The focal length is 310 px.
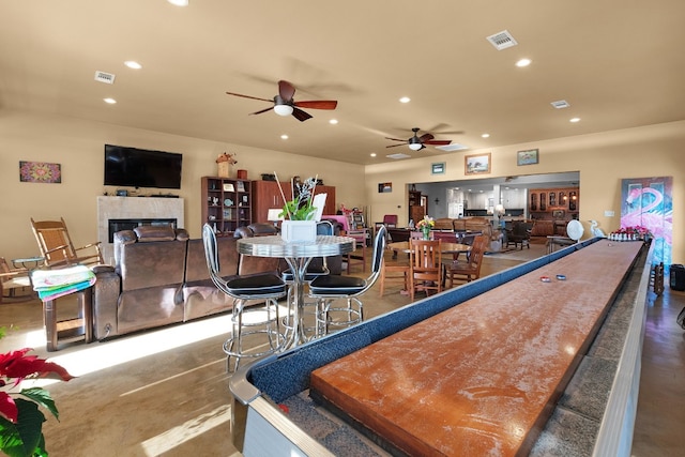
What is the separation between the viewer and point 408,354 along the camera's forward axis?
2.19ft

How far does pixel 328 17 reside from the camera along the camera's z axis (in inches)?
108

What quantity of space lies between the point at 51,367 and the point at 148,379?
1.75 m

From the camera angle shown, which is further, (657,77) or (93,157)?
(93,157)

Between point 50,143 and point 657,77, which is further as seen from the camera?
point 50,143

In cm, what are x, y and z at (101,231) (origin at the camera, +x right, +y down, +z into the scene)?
(-450, 6, 584)

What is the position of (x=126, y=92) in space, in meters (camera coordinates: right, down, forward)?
(-3.03, -1.91, 4.40)

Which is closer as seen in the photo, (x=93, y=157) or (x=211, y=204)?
(x=93, y=157)

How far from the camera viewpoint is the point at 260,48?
3.26 meters

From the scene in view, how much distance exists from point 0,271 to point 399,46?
17.9 ft

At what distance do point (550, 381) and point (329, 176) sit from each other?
966 cm

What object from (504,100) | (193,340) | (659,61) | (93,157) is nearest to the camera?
(193,340)

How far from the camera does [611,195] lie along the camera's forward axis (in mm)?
6504

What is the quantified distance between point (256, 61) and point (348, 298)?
2.84 meters

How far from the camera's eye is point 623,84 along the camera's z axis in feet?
13.4

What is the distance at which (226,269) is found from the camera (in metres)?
3.47

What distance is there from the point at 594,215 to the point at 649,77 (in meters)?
3.69

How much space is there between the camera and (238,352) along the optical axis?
91.6 inches

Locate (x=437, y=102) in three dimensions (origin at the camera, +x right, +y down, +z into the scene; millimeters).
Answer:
(1453, -1938, 4805)

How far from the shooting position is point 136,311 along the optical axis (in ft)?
9.66

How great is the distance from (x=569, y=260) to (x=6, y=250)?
25.1 ft

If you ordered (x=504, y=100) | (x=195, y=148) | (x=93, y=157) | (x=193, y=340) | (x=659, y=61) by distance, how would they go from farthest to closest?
1. (x=195, y=148)
2. (x=93, y=157)
3. (x=504, y=100)
4. (x=659, y=61)
5. (x=193, y=340)

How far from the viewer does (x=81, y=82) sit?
409 centimetres
